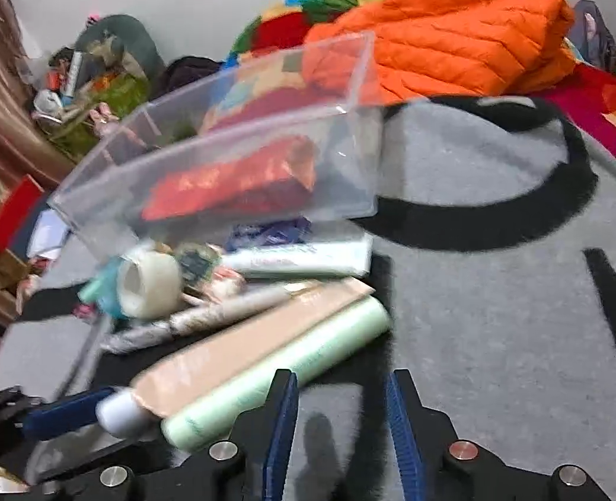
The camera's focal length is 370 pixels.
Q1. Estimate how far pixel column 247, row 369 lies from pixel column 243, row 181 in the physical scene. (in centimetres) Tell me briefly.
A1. The straight-line distance between pixel column 243, row 181 and pixel column 247, row 369 is 11.1 centimetres.

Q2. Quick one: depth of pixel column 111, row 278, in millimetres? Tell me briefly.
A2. Seen from the camera, pixel column 111, row 278 lies at a depth of 233 millimetres.

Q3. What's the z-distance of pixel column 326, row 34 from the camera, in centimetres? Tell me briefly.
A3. Pixel column 326, row 34 lies at roughly 62.4 centimetres from the camera.

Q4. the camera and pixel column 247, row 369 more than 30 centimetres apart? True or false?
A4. false

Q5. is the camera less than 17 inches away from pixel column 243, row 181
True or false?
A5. true

